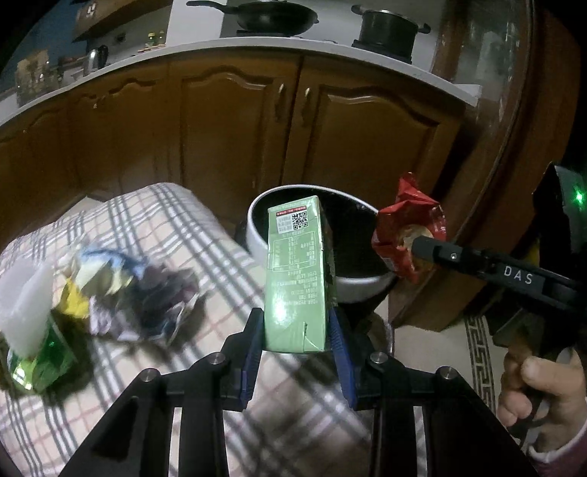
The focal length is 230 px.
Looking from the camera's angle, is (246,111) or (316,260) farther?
(246,111)

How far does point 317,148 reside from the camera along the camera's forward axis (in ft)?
2.150

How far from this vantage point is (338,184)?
70.7 cm

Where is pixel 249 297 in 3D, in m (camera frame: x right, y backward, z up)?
(-0.040, -0.208, -0.053)

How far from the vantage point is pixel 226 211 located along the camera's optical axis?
87.0 cm

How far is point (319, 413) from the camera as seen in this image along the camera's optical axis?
0.452ft

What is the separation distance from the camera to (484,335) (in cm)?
87.4

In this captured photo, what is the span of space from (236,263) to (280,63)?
0.567m

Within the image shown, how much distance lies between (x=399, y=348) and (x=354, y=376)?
3.024 feet

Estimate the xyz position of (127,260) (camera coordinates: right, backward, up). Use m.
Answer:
(-0.113, -0.133, -0.013)

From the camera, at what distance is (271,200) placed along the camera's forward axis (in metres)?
0.328

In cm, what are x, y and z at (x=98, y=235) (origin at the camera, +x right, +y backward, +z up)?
(-26.5, -24.3, 1.0)

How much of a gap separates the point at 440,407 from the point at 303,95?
0.676 meters

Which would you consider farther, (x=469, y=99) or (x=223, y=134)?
(x=223, y=134)

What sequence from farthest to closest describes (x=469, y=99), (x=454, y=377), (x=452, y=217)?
(x=452, y=217), (x=469, y=99), (x=454, y=377)

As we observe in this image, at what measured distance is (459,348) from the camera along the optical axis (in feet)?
2.664

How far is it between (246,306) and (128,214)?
0.229 meters

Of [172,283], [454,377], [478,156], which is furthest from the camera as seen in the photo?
[478,156]

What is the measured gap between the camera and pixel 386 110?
21.22 inches

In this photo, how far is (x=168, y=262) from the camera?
9.12 inches

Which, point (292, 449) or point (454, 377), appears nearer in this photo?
point (454, 377)

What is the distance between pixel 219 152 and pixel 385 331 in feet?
2.412

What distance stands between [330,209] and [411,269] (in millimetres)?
211
